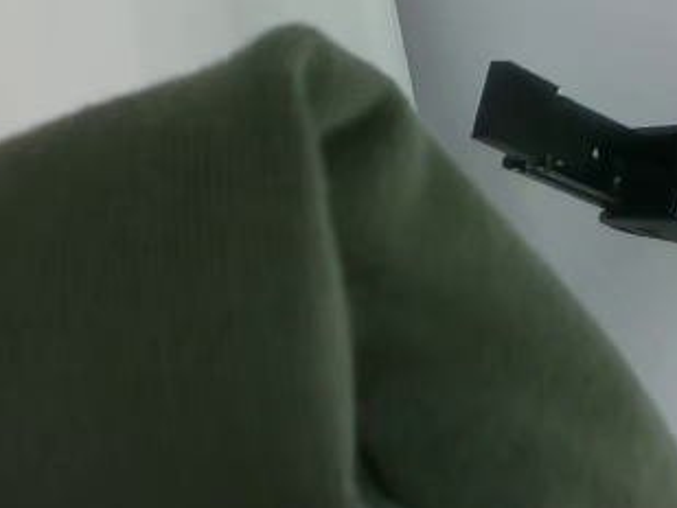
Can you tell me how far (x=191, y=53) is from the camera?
0.448 meters

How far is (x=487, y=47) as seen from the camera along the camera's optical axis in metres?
0.677

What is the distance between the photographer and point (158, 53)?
0.427 meters

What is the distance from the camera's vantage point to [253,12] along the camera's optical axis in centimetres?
50.2

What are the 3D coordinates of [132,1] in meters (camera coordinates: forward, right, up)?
(0.417, -0.064, 0.079)

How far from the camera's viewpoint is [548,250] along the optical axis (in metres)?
0.690

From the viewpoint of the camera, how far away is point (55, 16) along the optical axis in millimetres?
375

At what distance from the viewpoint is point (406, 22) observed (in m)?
0.687

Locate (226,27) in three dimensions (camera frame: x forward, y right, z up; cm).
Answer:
(47.7, -4.0, 8.1)

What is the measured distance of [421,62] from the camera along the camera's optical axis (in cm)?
69.0

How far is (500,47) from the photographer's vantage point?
0.674 m
